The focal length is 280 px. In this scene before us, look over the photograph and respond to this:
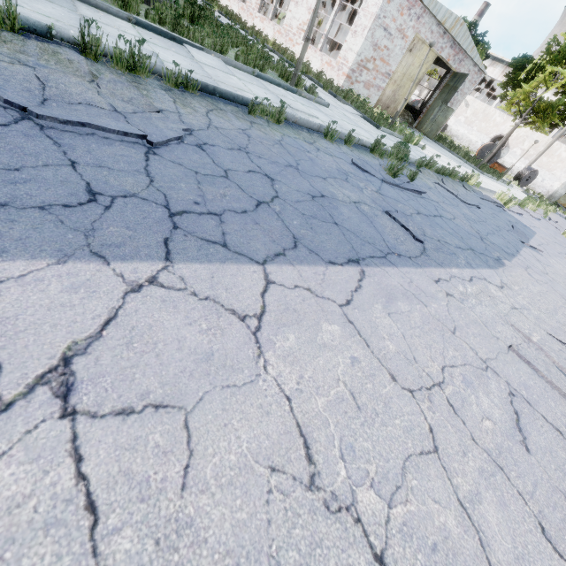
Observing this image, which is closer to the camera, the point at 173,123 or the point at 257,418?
the point at 257,418

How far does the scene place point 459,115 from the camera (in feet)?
133

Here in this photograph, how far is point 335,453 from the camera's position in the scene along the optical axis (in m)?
1.33

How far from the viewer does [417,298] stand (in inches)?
109

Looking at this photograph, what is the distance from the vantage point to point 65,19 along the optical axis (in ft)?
13.6

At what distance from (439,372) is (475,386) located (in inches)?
13.7

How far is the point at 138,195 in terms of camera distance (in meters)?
2.04

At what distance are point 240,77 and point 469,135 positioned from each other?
150 ft

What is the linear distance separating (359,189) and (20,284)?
428cm

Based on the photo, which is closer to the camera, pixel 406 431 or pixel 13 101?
pixel 406 431

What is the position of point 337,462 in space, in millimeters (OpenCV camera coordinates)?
(251, 828, 1309)

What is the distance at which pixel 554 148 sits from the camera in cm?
3350

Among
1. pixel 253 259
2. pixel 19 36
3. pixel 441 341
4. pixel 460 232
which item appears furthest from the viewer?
pixel 460 232

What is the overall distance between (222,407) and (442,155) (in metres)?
19.6

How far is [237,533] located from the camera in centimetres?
98

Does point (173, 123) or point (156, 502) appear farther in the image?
point (173, 123)

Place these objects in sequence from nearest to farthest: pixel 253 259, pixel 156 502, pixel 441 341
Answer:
1. pixel 156 502
2. pixel 253 259
3. pixel 441 341

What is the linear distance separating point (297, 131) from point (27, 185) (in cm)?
478

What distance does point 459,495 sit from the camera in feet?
4.78

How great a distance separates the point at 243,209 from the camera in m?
2.54

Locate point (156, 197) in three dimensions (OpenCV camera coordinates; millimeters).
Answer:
(-942, -638, 2115)

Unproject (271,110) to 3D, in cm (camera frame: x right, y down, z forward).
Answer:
(-20, -305, 500)

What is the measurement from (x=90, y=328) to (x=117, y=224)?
779 mm
